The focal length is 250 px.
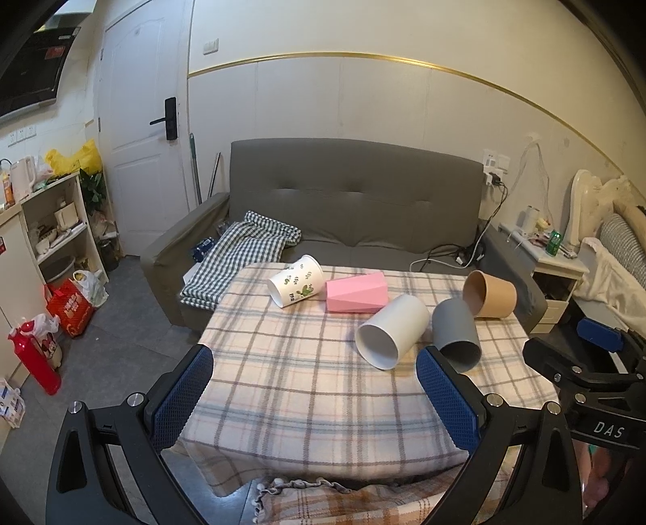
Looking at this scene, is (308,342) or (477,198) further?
(477,198)

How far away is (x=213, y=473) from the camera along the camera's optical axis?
23.0 centimetres

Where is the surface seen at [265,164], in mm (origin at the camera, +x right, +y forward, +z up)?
(-217, 1008, 500)

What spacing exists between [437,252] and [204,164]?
1.251 metres

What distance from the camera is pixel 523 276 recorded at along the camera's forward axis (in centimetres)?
64.7

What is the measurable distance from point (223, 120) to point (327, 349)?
119.6 cm

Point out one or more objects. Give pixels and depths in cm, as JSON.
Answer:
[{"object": "leaf-print white cup", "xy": [295, 281], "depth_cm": 40.0}, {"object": "tan paper cup", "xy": [489, 293], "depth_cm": 34.9}, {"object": "pink faceted cup", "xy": [355, 292], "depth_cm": 38.5}, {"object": "plaid-covered table", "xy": [306, 387], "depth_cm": 29.3}, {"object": "plain white cup", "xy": [393, 330], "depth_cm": 28.9}, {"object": "grey cup", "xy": [456, 335], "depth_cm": 28.0}]

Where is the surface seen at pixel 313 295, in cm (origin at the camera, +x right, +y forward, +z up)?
(0.0, 45.3, -3.4)

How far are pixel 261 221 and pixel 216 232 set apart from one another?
0.217 meters

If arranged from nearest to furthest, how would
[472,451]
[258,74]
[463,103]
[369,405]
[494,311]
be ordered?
[472,451]
[369,405]
[494,311]
[463,103]
[258,74]

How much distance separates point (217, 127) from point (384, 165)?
2.748 ft

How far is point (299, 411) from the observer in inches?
10.36

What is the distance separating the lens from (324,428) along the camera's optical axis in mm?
245

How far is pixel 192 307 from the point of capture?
75.7cm

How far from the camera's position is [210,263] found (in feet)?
2.749

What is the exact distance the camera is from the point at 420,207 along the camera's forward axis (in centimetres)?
96.8

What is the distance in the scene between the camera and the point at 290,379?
0.993ft

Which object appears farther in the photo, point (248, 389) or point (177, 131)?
point (177, 131)
